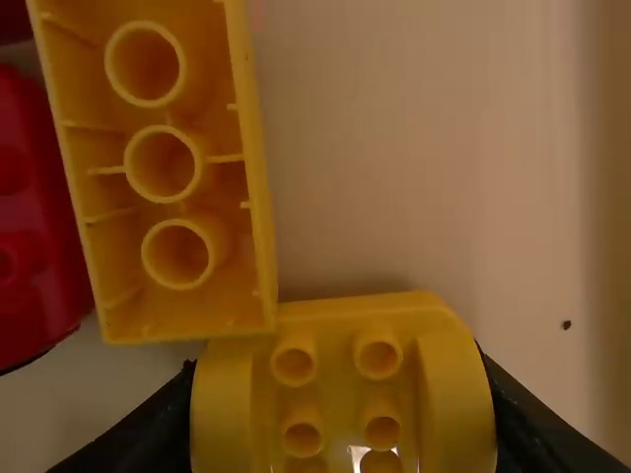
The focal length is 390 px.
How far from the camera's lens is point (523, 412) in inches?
2.39

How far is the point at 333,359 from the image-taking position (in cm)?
7.6

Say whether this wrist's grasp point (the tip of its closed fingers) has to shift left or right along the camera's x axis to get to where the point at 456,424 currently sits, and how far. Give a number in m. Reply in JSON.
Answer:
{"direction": "right", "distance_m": 0.022}

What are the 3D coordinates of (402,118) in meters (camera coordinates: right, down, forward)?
(0.017, -0.027, 0.084)

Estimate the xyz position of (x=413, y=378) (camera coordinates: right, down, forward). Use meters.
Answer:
(0.018, 0.027, 0.075)

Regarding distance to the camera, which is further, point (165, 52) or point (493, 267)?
point (493, 267)

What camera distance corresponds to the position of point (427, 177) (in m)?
0.087

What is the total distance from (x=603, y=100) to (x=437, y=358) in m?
0.067

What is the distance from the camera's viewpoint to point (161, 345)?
98 millimetres

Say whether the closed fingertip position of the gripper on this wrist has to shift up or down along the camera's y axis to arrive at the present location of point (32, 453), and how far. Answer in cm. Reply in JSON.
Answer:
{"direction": "down", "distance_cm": 2.5}

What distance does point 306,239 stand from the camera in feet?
0.299

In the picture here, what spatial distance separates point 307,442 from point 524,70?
9.0cm

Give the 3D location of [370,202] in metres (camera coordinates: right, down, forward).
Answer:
(0.011, -0.009, 0.089)

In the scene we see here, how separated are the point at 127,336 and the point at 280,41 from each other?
2.59 inches

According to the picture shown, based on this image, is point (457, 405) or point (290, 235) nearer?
point (457, 405)

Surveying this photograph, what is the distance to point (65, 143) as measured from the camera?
61 mm

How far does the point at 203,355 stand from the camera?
7.5 cm

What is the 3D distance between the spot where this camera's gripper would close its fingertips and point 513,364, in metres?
0.048

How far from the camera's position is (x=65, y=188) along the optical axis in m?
0.074

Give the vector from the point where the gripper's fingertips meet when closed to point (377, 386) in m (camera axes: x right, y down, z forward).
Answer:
(0.010, -0.005, -0.018)

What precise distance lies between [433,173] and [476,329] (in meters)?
0.041

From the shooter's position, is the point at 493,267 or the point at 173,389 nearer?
the point at 173,389

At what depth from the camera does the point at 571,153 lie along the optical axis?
3.36 inches

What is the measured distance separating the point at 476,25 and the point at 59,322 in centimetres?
10.3

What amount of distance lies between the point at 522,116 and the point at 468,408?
0.202 ft
